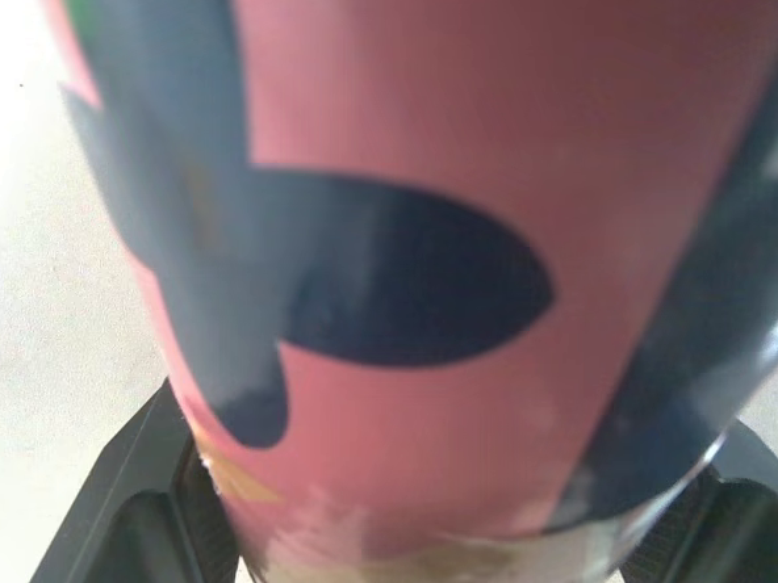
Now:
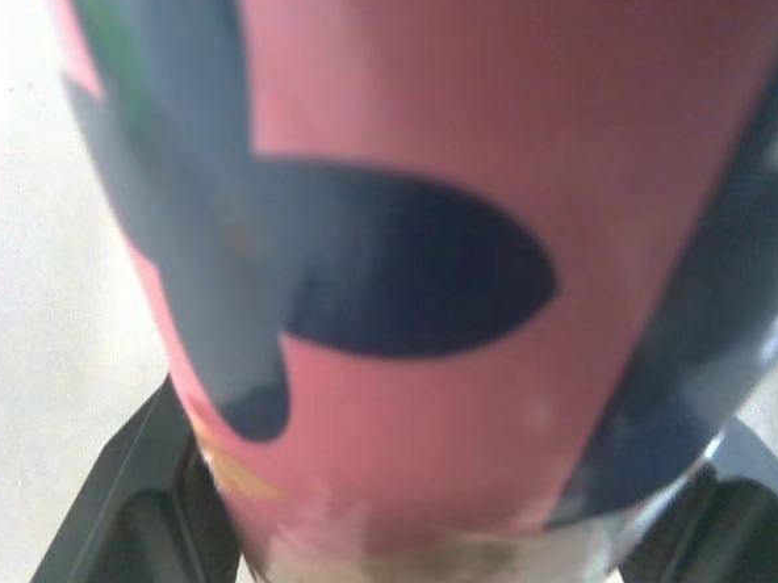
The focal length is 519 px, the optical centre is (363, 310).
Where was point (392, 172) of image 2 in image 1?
moved
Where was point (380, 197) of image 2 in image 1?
moved
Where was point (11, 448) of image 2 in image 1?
[29, 346]
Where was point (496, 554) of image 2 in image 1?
moved
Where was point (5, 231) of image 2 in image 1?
[34, 118]
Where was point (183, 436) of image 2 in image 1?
on the gripper
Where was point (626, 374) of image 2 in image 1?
on the gripper
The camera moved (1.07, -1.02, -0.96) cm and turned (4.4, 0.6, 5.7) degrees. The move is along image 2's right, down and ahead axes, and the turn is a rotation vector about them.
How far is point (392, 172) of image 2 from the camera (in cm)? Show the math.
In image 1: it moved, so can't triangulate
Depth by eye ~ 4.0 cm
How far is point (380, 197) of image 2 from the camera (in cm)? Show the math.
In image 1: it moved, so can't triangulate
Depth by eye ~ 4.1 cm
